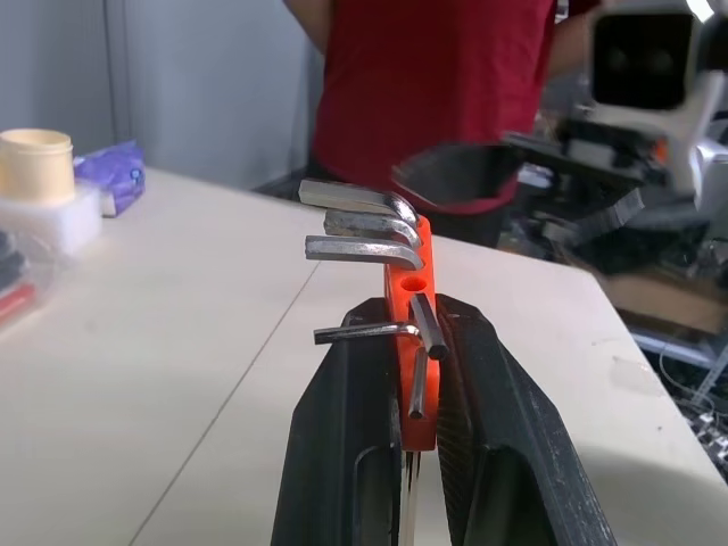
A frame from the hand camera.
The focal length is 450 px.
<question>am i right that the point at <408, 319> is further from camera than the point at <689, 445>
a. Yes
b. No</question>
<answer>b. No</answer>
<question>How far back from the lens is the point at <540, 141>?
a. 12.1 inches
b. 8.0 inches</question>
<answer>b. 8.0 inches</answer>
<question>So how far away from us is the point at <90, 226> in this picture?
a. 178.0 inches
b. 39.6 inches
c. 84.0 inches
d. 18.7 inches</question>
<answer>d. 18.7 inches</answer>
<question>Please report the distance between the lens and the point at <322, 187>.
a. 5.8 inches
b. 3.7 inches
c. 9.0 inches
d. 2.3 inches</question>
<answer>b. 3.7 inches</answer>
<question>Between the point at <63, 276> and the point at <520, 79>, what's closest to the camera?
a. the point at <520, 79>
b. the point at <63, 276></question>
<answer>b. the point at <63, 276></answer>
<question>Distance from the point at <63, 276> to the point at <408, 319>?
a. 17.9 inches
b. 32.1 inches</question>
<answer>a. 17.9 inches</answer>
